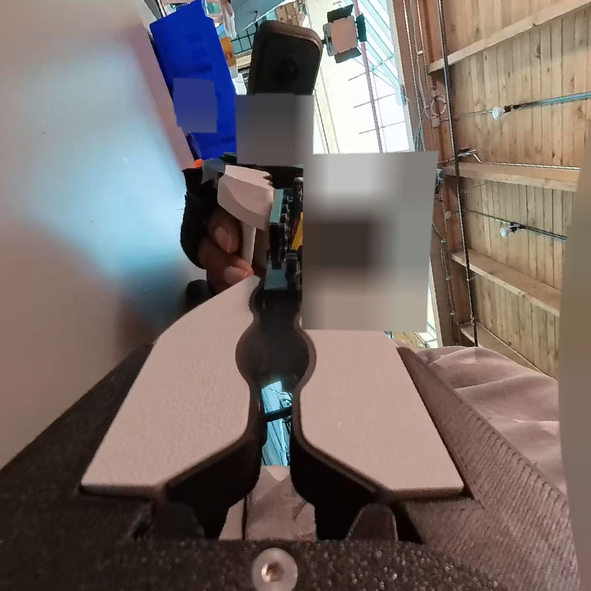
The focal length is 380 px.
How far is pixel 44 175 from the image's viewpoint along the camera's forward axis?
0.17 meters

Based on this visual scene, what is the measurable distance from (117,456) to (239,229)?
0.545 feet

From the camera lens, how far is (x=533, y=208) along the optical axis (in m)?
4.14

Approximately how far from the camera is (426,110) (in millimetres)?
5075

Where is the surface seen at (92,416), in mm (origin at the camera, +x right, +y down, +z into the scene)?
(-40, 24, 72)

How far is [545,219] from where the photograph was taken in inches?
158.11

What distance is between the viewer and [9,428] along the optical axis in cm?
10.9

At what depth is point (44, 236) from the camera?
0.516ft

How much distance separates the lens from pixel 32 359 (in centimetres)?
12.7

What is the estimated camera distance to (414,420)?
76 mm

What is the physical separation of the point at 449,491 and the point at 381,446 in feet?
0.04

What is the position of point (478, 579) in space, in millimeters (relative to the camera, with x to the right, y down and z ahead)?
(23, 36, 49)

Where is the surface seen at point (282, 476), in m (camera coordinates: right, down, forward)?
(-0.011, 0.158, 0.326)

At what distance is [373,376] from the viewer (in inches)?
3.40
